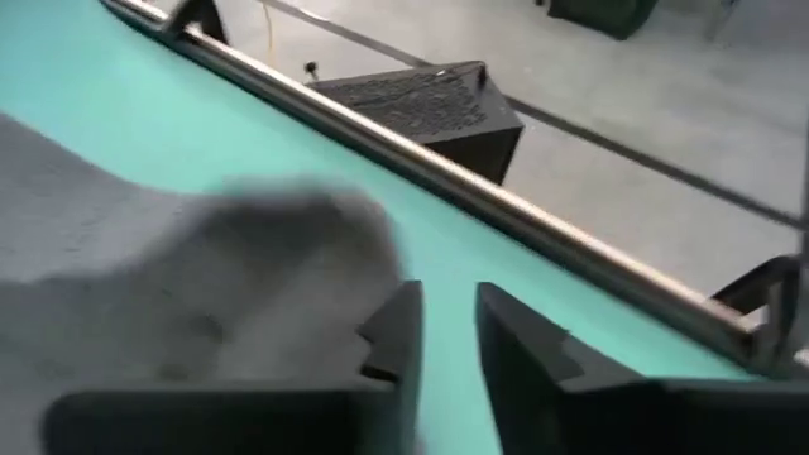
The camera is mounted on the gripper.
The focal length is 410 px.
In this image, the towel @ x=191, y=291 sits on the gripper's left.
Relative to my fingers, the metal rail @ x=506, y=207 is on my right.
To be level with the towel @ x=191, y=291, the gripper must still advance 7.1 inches.
